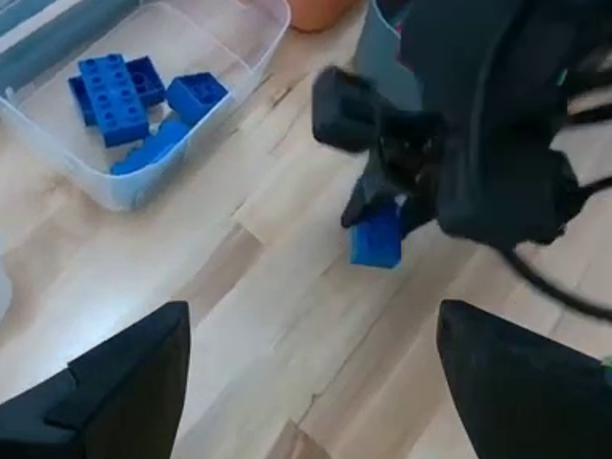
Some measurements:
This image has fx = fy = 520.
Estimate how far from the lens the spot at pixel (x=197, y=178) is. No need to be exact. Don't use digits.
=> forty centimetres
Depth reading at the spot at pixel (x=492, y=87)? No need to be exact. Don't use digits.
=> twenty-one centimetres
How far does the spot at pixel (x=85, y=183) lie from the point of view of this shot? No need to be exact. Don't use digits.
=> thirty-six centimetres
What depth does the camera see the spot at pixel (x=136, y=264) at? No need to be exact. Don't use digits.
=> thirty-seven centimetres
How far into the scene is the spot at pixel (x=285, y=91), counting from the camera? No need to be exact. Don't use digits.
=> forty-five centimetres
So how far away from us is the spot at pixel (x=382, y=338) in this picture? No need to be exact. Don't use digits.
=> forty centimetres
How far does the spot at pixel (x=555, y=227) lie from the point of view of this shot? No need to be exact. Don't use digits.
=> twenty-six centimetres
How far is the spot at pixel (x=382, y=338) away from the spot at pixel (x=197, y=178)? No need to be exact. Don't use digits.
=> nineteen centimetres
